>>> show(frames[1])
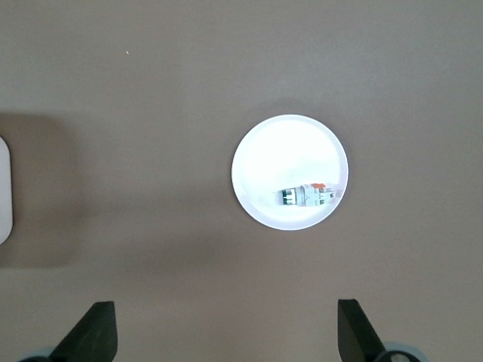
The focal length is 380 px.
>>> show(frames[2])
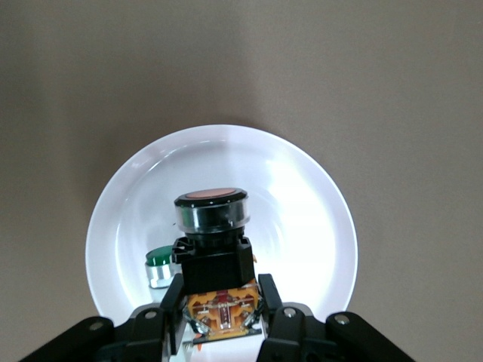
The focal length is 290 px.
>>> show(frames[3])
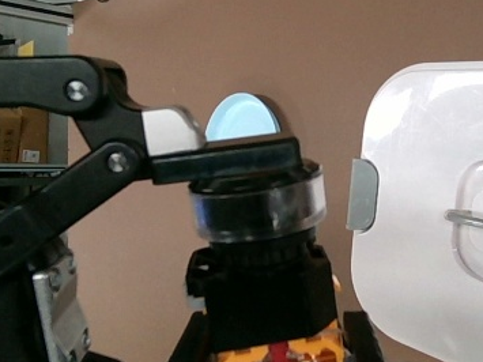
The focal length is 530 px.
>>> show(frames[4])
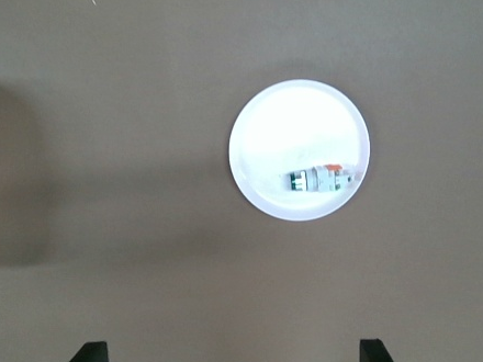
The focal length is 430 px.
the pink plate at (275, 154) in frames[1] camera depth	23.8 in
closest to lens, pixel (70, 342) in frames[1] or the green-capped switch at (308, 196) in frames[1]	Pixel (70, 342) in frames[1]
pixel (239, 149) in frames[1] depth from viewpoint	23.5 in
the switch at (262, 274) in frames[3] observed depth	5.3 in
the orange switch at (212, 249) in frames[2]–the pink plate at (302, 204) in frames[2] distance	3.8 in
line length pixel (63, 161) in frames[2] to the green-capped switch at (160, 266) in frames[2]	4.1 in
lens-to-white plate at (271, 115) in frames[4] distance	22.0 in
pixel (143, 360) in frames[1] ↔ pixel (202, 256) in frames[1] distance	8.5 in
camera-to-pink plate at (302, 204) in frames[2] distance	8.2 in
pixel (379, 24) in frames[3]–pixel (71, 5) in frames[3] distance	38.8 in
